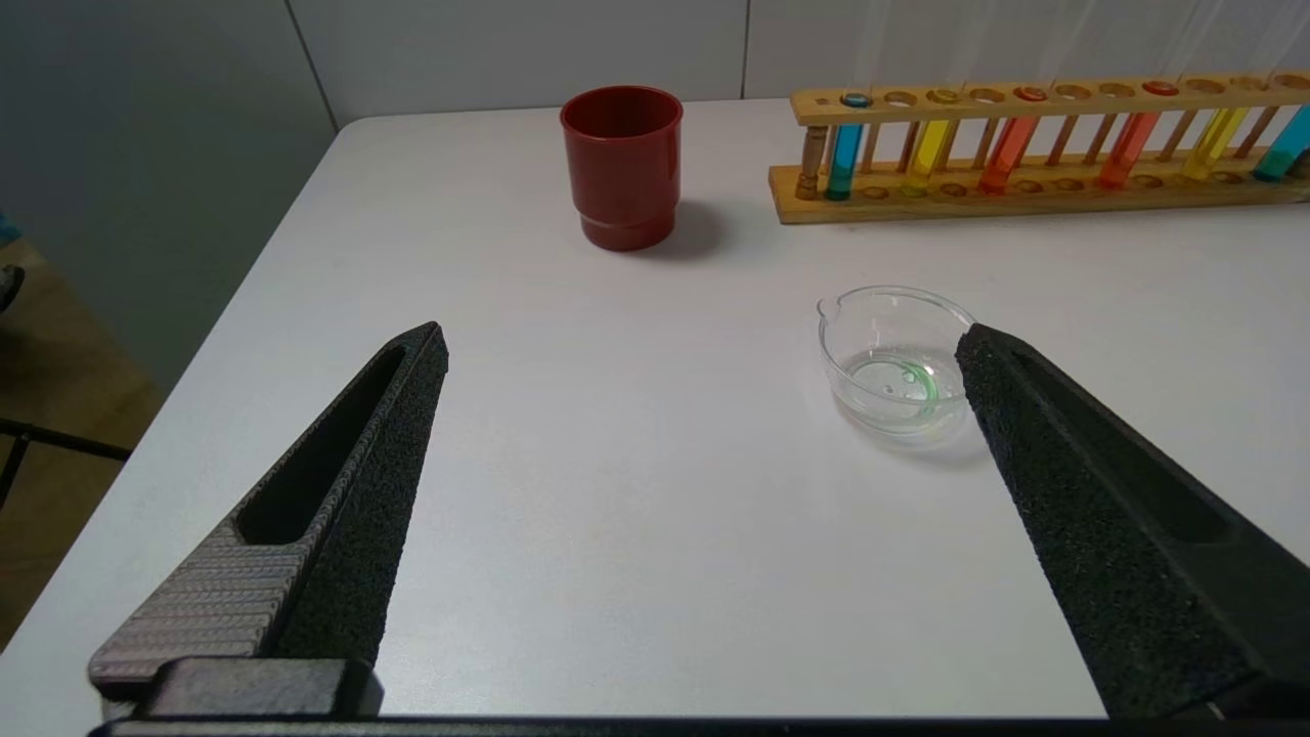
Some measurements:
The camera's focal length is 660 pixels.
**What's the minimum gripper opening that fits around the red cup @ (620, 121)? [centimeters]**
I'd say 7.3 centimeters.

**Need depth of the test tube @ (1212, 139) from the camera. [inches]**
The camera is 18.4 inches from the test tube @ (1212, 139).

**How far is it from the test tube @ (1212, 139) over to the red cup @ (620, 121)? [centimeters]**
42.3 centimeters

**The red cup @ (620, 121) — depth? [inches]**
Depth: 18.8 inches.

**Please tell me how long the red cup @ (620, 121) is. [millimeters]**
Somewhere around 116 millimeters.

